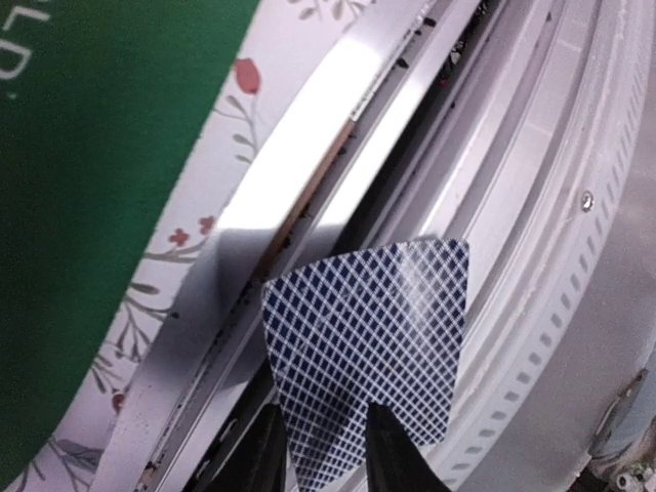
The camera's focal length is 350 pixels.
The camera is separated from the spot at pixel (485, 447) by 150 mm.
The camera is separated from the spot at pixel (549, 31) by 105 mm.
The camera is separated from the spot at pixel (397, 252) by 90 mm.
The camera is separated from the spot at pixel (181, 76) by 62 mm.
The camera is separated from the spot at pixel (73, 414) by 67 mm.
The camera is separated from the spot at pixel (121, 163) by 61 mm.
